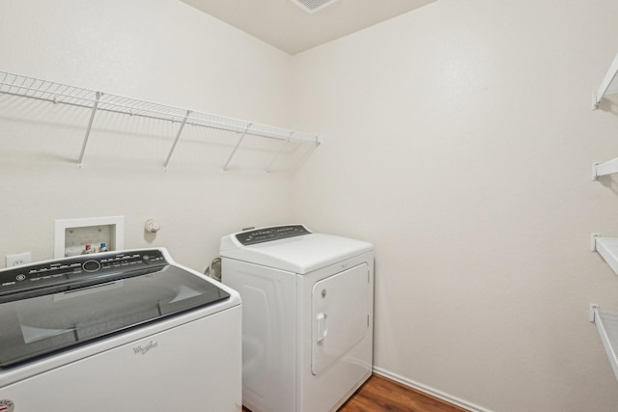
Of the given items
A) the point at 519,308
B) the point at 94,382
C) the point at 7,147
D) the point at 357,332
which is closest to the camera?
the point at 94,382

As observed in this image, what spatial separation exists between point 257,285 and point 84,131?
1223mm

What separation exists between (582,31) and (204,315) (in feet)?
7.28

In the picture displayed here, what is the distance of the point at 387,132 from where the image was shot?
7.02ft

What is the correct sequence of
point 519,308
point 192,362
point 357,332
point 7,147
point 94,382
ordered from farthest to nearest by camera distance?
point 357,332 > point 519,308 > point 7,147 > point 192,362 > point 94,382

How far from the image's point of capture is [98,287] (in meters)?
1.30

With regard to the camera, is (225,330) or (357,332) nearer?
(225,330)

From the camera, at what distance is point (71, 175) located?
1511 mm

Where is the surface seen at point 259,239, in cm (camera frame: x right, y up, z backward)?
(-34, -23, -203)

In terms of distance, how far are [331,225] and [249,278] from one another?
90 centimetres

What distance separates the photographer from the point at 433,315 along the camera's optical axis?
1983 mm

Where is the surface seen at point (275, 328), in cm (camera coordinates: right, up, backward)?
(-19, -69, -168)

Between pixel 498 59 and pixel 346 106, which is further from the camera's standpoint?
pixel 346 106

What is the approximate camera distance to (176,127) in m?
1.91

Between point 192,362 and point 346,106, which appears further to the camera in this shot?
point 346,106

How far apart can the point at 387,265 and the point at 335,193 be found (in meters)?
0.69

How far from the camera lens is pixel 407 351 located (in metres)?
2.10

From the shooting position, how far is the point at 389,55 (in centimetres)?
211

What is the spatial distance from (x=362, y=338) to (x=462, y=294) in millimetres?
711

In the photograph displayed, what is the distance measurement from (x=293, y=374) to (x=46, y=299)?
1.17 metres

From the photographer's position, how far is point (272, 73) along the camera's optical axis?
2.53 metres

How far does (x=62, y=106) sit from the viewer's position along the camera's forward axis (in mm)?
1462

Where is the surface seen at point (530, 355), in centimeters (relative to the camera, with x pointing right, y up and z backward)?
(123, -83, -166)
